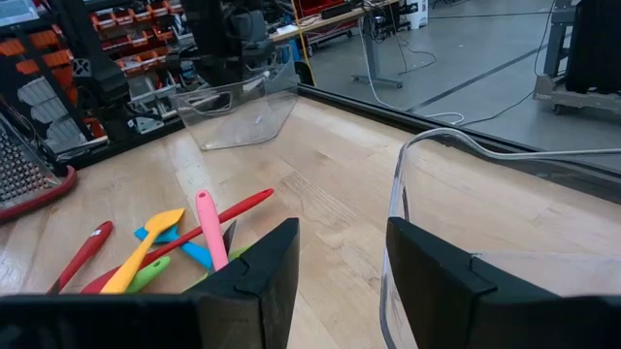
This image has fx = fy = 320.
Prompt: How far away does the spot at pixel (79, 281) sit from the point where this was shot, in centimetres? Number only.
Response: 32.6

Prompt: How far away does the spot at pixel (591, 208) sit from the point where this was shot, in centimetres? Number only.
Response: 25.6

Prompt: How far away does the spot at pixel (176, 276) sit from the point where this was shot, in centimetres? Number only.
Response: 29.8

Prompt: How far away does the spot at pixel (179, 215) sit from the point where this was shot, in centimetres? Number only.
Response: 37.4

Prompt: How far away does the spot at pixel (41, 169) sit from the point where this was shot, in centimetres? Number only.
Response: 49.8

